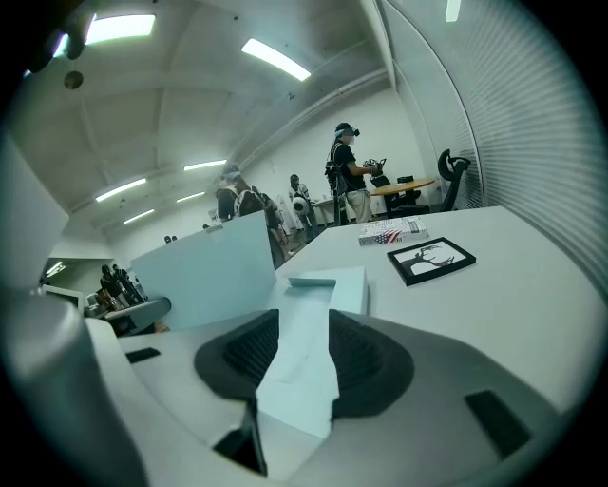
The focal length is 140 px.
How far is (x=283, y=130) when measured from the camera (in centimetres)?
296.5

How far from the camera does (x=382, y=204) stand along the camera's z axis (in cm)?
296.9

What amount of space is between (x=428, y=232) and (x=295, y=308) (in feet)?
1.75

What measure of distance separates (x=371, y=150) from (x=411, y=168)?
876mm

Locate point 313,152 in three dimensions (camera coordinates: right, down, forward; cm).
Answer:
(27.0, -223.3, 326.8)

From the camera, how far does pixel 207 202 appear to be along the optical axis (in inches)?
214.20

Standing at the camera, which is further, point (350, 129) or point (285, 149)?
point (285, 149)

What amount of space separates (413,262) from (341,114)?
360.7 centimetres

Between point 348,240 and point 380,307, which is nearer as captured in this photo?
point 380,307

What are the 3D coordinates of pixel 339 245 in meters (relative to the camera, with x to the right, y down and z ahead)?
(0.166, 0.019, 0.642)

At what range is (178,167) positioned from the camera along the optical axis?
10.924 ft

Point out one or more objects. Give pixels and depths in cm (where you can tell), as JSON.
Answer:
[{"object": "raised cover", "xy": [204, 272]}, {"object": "folder", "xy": [351, 285], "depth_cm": 28.5}]

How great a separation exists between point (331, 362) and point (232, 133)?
4855 millimetres

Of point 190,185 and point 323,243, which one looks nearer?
point 323,243

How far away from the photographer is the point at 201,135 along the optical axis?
2690mm

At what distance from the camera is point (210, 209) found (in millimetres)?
5535

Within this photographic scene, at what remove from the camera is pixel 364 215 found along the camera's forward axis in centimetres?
158.6

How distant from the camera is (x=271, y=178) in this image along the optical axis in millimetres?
4396
